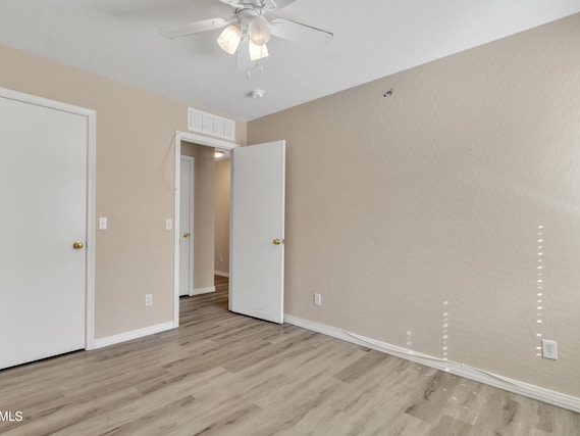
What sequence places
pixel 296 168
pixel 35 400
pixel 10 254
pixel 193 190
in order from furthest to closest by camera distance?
pixel 193 190
pixel 296 168
pixel 10 254
pixel 35 400

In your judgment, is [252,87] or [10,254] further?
[252,87]

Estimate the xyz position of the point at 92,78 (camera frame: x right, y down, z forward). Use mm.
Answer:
(-1812, -1277, 2636)

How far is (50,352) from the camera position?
2420 millimetres

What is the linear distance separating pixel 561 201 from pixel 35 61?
4.07 m

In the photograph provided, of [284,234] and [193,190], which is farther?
[193,190]

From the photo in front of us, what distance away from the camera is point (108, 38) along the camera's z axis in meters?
2.12

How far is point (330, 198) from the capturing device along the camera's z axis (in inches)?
127

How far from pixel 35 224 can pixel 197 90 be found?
1.88 meters

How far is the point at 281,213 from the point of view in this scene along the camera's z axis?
11.1ft

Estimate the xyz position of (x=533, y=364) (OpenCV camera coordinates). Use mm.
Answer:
(1690, 1015, 2157)

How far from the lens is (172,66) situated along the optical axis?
8.31ft

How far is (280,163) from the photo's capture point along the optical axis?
11.2 ft

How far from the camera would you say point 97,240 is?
2.66 metres

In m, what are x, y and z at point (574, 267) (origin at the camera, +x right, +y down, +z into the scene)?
(1.86, 0.32, 2.04)

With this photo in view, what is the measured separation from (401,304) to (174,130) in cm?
290

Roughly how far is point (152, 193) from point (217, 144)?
104 cm

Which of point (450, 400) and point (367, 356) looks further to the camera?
point (367, 356)

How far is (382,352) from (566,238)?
165 centimetres

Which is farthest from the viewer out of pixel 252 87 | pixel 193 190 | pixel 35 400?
pixel 193 190

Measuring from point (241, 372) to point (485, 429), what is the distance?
1.63 metres

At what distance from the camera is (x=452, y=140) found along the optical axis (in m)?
2.49

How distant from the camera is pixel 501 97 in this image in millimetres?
2289
